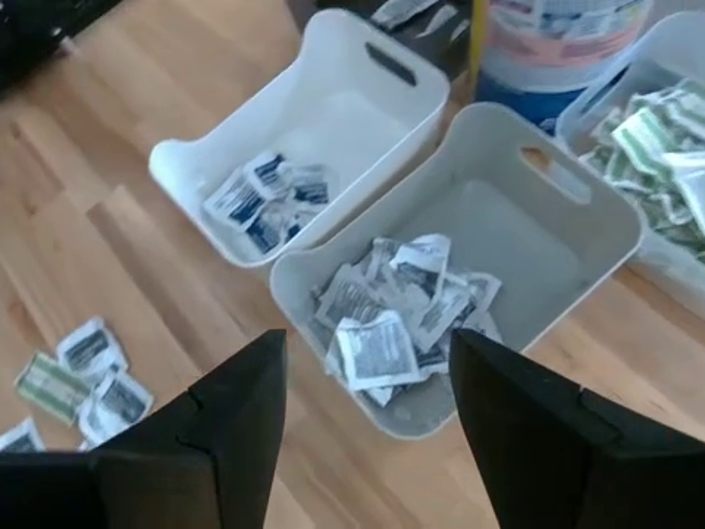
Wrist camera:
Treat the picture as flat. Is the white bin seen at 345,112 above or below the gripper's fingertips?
Above
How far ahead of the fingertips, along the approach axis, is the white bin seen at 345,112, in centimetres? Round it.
35
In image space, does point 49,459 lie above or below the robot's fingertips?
Below
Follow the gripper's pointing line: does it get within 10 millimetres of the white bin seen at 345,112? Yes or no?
No
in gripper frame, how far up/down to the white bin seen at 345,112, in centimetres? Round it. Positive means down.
-3
